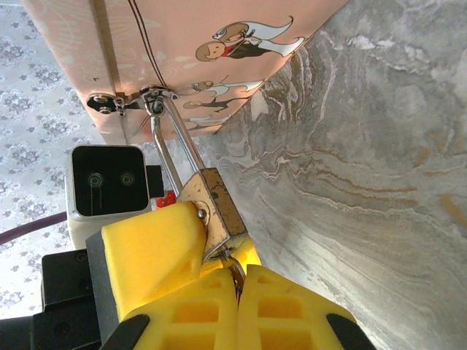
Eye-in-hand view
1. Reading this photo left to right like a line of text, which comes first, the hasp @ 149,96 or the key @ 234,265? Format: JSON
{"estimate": "the hasp"}
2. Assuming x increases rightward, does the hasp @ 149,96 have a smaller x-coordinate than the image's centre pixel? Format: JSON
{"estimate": "yes"}
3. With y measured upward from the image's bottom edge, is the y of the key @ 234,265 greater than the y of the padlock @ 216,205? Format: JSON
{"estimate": "no"}
